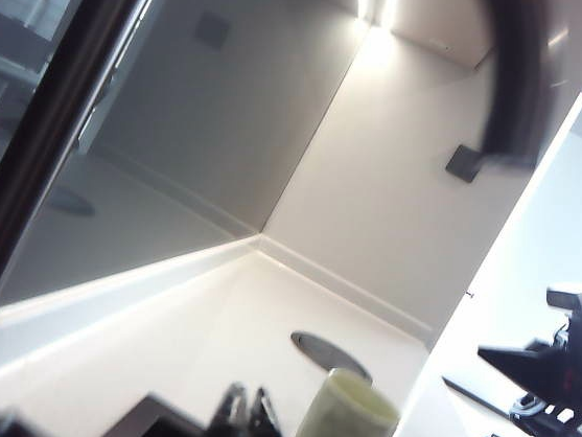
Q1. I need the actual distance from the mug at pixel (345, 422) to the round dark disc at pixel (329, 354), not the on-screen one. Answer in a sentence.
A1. The vector from the mug at pixel (345, 422) to the round dark disc at pixel (329, 354) has a length of 40.3 cm.

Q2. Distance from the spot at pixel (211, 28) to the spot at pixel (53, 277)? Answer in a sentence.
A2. In the real scene, the spot at pixel (53, 277) and the spot at pixel (211, 28) are separated by 32.0 cm, point to point.

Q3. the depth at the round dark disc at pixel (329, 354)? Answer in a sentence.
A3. In this image, the depth of the round dark disc at pixel (329, 354) is roughly 86.9 cm.

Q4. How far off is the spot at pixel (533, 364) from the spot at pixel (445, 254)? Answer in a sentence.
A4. distance from the spot at pixel (445, 254) to the spot at pixel (533, 364) is roughly 87.0 cm

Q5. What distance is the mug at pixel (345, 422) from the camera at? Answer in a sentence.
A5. The mug at pixel (345, 422) is at a depth of 46.9 cm.

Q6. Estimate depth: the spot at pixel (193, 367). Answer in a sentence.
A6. The spot at pixel (193, 367) is at a depth of 57.9 cm.

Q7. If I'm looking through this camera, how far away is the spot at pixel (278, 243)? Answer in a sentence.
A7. The depth of the spot at pixel (278, 243) is 141.6 cm.

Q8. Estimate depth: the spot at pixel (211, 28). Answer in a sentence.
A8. The distance between the lens and the spot at pixel (211, 28) is 54.6 cm.

